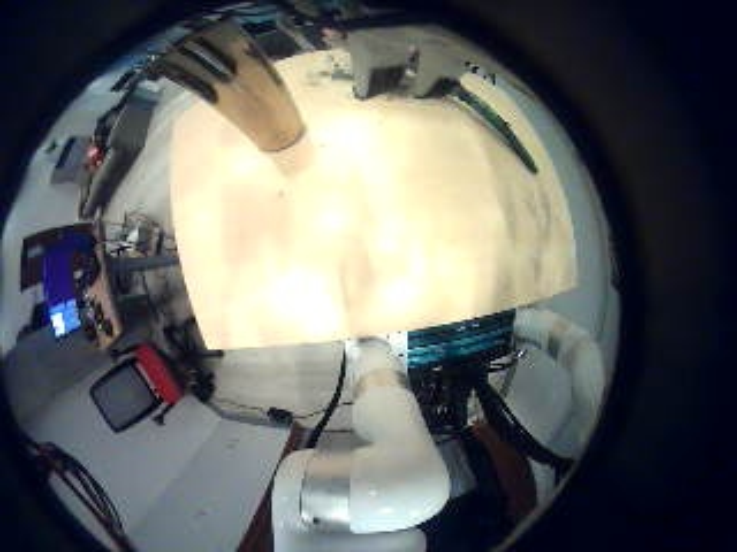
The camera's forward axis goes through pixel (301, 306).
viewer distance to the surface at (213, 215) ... 32.7 centimetres
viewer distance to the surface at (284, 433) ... 137.5 centimetres
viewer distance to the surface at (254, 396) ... 141.0 centimetres
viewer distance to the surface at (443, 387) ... 36.8 centimetres
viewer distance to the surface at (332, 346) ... 109.6 centimetres
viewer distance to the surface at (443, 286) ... 25.7 centimetres
